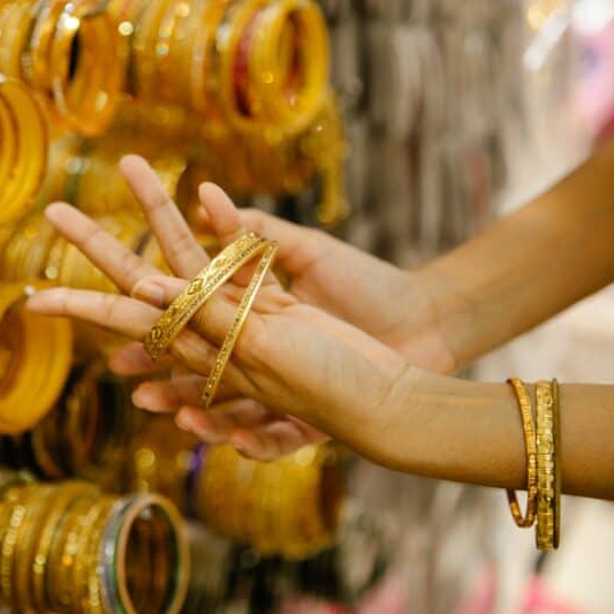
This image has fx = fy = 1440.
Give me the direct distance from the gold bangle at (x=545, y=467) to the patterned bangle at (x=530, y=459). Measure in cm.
0.7
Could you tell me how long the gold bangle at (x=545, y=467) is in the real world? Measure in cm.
6.7
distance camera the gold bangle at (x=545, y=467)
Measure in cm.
57.5
